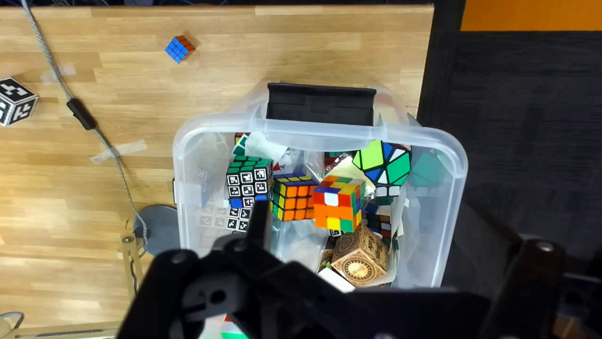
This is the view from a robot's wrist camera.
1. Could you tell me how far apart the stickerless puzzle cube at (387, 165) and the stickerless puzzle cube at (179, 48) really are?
37.1 cm.
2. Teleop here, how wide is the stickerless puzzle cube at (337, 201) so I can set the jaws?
6.7 cm.
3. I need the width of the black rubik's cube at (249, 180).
6.3 cm.
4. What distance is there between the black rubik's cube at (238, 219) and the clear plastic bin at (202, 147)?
16.7 cm.
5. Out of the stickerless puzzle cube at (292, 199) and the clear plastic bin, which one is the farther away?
The stickerless puzzle cube.
